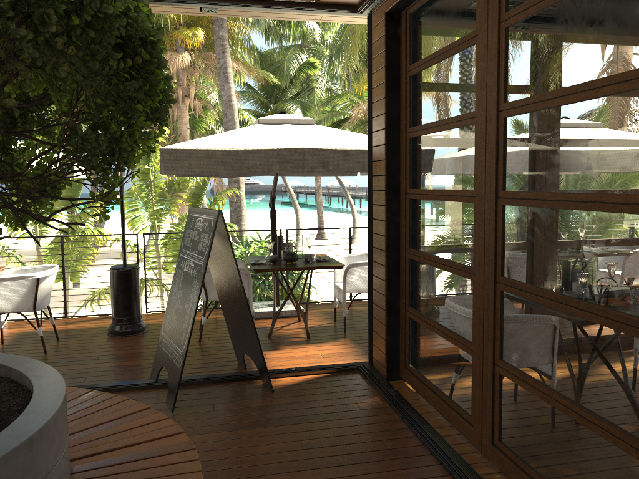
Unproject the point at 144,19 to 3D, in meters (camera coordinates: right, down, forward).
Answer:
(-0.41, -0.49, 1.28)

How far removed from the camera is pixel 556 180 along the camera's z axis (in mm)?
2455

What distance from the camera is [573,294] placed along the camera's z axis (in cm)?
237

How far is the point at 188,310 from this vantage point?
4.00 metres

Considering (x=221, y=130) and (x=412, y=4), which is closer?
(x=412, y=4)

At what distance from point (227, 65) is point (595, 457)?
1183cm

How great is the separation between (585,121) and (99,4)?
190 centimetres

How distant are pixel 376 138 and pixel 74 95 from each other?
2.71 meters

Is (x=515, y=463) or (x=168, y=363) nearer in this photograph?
(x=515, y=463)

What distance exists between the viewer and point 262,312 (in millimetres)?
6433

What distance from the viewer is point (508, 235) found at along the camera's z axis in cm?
285

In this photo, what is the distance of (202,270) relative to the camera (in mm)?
3914

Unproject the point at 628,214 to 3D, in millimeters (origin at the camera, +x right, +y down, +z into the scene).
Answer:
(1146, -55, 2055)

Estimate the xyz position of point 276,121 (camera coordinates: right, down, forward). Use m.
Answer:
(-0.43, -1.08, 5.54)

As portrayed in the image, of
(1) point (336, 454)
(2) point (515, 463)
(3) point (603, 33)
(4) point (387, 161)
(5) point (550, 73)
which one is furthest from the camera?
(4) point (387, 161)

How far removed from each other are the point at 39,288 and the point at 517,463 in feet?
14.3

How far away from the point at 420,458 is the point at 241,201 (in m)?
10.2

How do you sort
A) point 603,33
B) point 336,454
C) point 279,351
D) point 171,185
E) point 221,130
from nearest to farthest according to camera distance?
1. point 603,33
2. point 336,454
3. point 279,351
4. point 171,185
5. point 221,130

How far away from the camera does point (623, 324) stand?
208cm

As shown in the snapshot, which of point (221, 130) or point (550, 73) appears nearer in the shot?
point (550, 73)

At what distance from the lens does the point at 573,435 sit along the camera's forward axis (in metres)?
2.39

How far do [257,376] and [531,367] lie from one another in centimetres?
240

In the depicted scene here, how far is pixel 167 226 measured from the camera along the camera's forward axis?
52042mm
